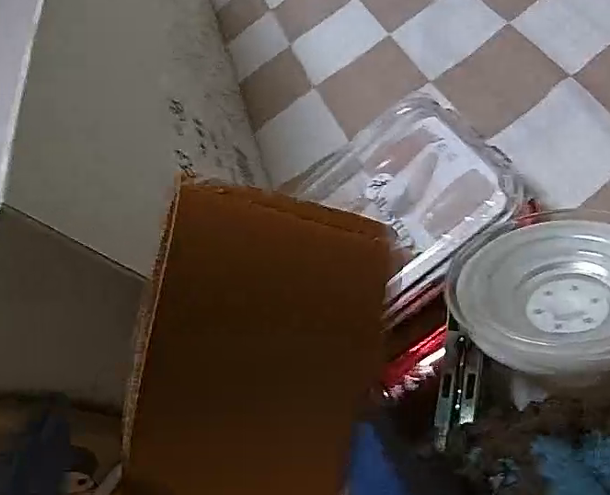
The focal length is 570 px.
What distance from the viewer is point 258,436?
9.6 centimetres

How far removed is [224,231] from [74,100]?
69 millimetres

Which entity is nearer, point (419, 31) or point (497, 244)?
point (497, 244)

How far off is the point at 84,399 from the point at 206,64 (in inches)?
6.15

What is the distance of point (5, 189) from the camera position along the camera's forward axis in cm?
9.5

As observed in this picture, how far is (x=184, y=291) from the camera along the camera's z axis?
0.088 m

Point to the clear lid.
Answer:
(563, 297)

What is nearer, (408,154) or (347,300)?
(347,300)

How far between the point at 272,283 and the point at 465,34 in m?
0.157

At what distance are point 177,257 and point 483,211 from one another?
9.4 cm

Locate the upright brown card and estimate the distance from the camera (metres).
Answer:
(258, 362), 0.093 metres

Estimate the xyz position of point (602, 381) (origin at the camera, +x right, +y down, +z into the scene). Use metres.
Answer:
(0.061, 0.026, 0.102)

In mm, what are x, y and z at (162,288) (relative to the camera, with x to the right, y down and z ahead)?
(-22, 6, 87)

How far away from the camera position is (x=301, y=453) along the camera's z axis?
98mm

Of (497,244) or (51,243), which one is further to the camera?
(497,244)

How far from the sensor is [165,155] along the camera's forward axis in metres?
0.159

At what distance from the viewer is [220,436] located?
0.094 meters

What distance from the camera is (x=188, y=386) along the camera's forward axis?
0.298 ft

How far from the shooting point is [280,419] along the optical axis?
9.6 centimetres
